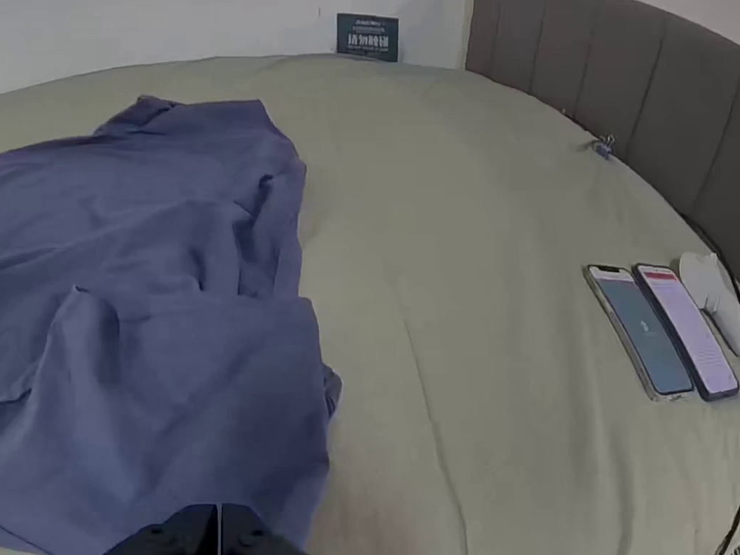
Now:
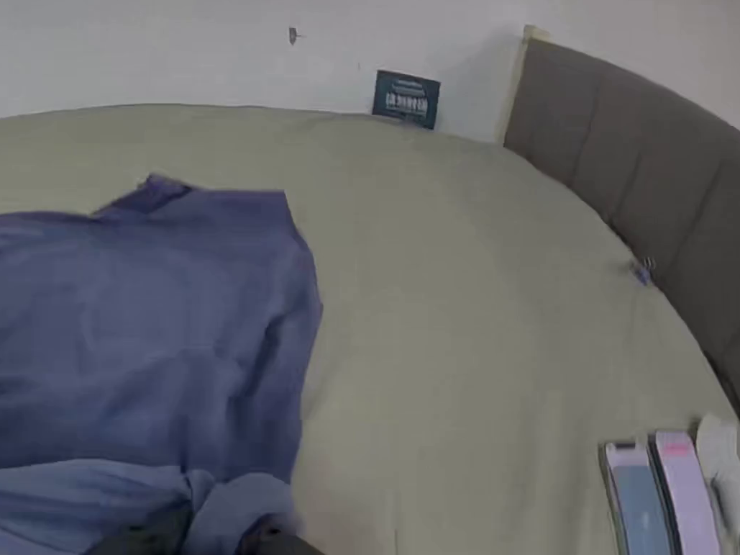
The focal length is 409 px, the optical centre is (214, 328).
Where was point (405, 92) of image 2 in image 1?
[366, 31]
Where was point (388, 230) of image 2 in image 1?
[358, 126]
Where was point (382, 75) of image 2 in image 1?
[342, 18]
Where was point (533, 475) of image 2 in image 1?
[525, 285]
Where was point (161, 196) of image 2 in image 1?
[152, 111]
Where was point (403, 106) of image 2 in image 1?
[365, 44]
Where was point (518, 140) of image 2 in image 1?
[478, 63]
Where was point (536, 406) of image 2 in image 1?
[515, 237]
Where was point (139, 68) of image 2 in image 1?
[110, 36]
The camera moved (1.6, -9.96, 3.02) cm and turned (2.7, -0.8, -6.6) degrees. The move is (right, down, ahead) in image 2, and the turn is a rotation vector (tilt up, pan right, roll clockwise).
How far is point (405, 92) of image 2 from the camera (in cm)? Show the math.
In image 1: (366, 31)
Lens distortion: too large to triangulate
Depth ≈ 86.0 cm
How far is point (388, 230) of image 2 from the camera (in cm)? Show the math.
In image 1: (358, 126)
Lens distortion: too large to triangulate
Depth ≈ 44.1 cm
